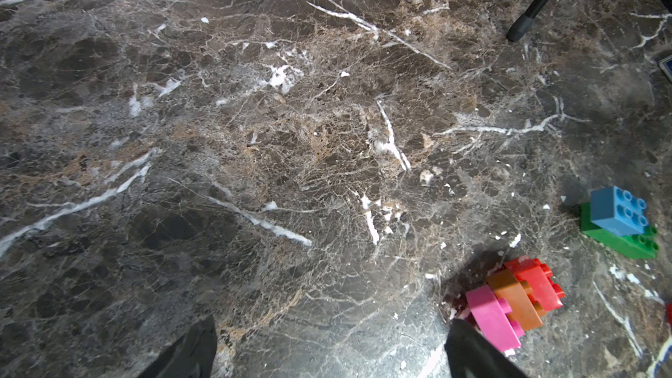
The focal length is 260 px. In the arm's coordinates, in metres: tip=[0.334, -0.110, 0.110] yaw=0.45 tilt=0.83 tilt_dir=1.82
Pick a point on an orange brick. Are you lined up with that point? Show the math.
Orange brick: pixel (507, 287)
Where the gripper would land if lowered straight down: (298, 308)
Error right in the picture ≈ 0.155 m
Error up in the picture ≈ 0.013 m
Picture right, in the arm's axes = (cos(yaw), sin(yaw)) = (cos(0.45), sin(0.45)) = (0.900, 0.435)
Picture up, in the arm's axes = (-sin(yaw), cos(yaw)) = (-0.435, 0.900)
Move = error right × picture right + error up × picture up = 0.155 × (0.900, 0.435) + 0.013 × (-0.435, 0.900) = (0.134, 0.079) m
Goal = tip + move = (0.334, -0.110) + (0.134, 0.079) = (0.468, -0.031) m
Length of the move = √(0.134² + 0.079²) = 0.156 m
Lined up (within 0.02 m)? 0.156 ≥ 0.02, so no
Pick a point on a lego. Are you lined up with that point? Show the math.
Lego: pixel (616, 208)
Where the gripper would land if lowered straight down: (298, 308)
Error right in the picture ≈ 0.282 m
Error up in the picture ≈ 0.076 m
Picture right, in the arm's axes = (cos(yaw), sin(yaw)) = (cos(0.45), sin(0.45)) = (0.900, 0.435)
Picture up, in the arm's axes = (-sin(yaw), cos(yaw)) = (-0.435, 0.900)
Move = error right × picture right + error up × picture up = 0.282 × (0.900, 0.435) + 0.076 × (-0.435, 0.900) = (0.221, 0.191) m
Goal = tip + move = (0.334, -0.110) + (0.221, 0.191) = (0.555, 0.081) m
Length of the move = √(0.221² + 0.191²) = 0.292 m
Lined up (within 0.02 m)? 0.292 ≥ 0.02, so no
